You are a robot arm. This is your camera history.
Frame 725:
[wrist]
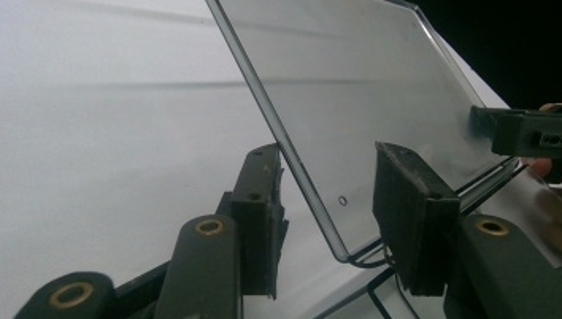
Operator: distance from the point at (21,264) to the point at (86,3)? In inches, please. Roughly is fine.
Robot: 5 in.
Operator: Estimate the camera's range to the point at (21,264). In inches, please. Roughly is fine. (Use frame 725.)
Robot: 4 in.
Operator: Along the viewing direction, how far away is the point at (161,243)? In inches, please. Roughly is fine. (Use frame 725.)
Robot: 5 in.
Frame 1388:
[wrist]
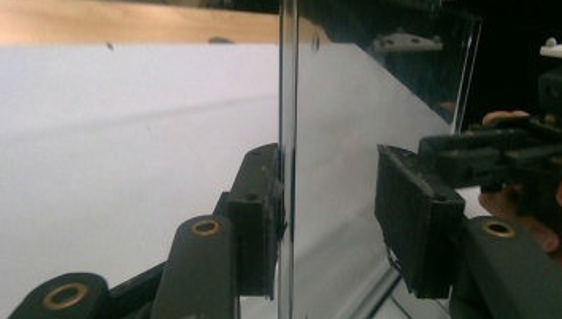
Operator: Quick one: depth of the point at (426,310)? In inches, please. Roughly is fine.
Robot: 9 in.
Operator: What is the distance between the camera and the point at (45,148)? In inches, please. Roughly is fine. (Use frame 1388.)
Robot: 7 in.
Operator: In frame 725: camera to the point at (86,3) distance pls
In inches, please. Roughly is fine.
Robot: 7 in.
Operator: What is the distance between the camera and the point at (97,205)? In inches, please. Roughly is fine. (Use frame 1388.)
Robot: 7 in.
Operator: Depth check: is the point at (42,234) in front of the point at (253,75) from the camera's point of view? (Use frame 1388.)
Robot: Yes.
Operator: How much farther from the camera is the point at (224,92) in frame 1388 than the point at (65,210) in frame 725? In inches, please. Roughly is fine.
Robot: 8 in.
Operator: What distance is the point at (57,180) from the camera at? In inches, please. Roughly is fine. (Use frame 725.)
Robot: 4 in.
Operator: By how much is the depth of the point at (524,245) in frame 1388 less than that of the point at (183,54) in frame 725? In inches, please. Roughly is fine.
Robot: 5 in.
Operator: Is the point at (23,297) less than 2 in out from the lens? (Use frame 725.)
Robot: No.
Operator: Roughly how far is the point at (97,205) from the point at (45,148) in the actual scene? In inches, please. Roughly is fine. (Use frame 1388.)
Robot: 2 in.
